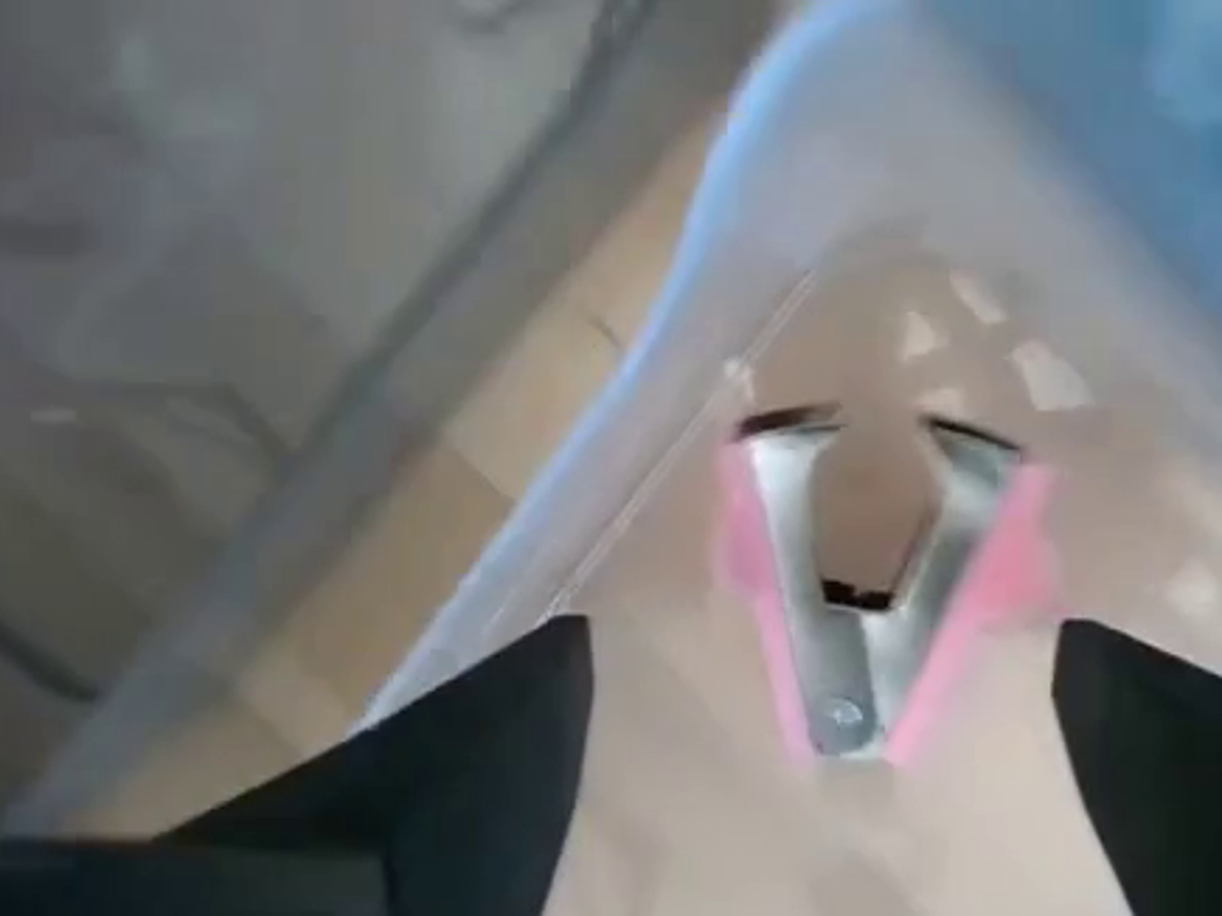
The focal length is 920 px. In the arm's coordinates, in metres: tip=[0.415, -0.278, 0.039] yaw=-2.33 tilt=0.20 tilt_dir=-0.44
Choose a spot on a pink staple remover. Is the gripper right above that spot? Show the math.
Pink staple remover: at (877, 588)
Spot straight below the gripper: (826, 572)
Error right in the image ≈ 0.008 m
Error up in the image ≈ -0.003 m
Image right, in the arm's axes = (cos(yaw), sin(yaw)) = (cos(-2.33), sin(-2.33)) = (-0.688, -0.725)
Image up, in the arm's axes = (-sin(yaw), cos(yaw)) = (0.725, -0.688)
Move = error right × image right + error up × image up = 0.008 × (-0.688, -0.725) + (-0.003) × (0.725, -0.688) = (-0.008, -0.004) m
Target = tip + move = (0.415, -0.278) + (-0.008, -0.004) = (0.407, -0.282) m
Length of the move = √((-0.008)² + (-0.004)²) = 0.009 m
Lined up (within 0.02 m)? 0.009 < 0.02, so yes
